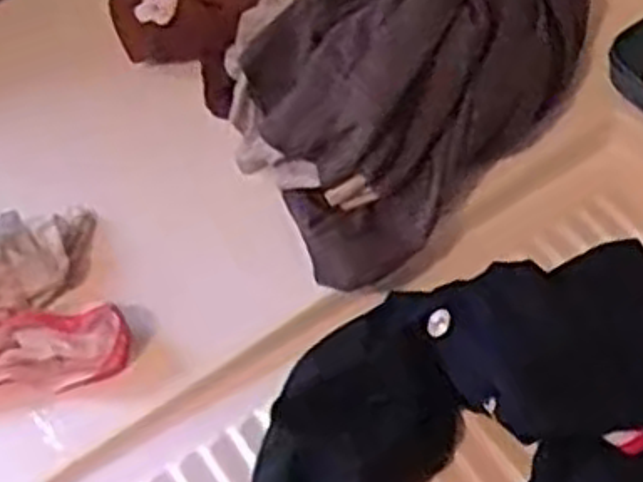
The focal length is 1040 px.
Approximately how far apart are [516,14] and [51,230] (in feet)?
0.953

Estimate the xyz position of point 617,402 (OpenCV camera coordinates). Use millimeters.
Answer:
(146, 80, 500)

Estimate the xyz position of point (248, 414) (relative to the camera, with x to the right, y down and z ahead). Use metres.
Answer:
(-0.037, 0.093, 0.573)

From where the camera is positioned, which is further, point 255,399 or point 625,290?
point 255,399

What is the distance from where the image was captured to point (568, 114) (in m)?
0.620

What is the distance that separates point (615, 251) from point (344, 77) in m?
0.178

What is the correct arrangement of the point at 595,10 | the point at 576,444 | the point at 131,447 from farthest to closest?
1. the point at 595,10
2. the point at 131,447
3. the point at 576,444

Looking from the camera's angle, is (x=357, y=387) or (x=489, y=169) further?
(x=489, y=169)

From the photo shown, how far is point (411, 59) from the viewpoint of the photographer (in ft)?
1.884

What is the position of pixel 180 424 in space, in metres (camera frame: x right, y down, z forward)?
(-0.073, 0.098, 0.574)

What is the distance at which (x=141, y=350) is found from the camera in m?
0.591

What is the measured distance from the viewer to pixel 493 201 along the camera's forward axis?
0.614 metres

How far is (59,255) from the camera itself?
2.018ft

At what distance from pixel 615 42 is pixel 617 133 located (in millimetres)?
55

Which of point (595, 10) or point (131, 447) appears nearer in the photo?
point (131, 447)

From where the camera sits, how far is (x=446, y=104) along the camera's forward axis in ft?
1.925

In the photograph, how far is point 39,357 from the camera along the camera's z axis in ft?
1.938

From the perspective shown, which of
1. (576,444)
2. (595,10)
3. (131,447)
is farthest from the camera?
(595,10)

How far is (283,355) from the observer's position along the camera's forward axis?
58.5cm

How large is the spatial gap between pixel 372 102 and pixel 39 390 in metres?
0.241

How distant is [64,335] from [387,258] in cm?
18.0

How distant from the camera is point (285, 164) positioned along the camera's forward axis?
62.1 centimetres

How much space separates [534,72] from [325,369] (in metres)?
0.217
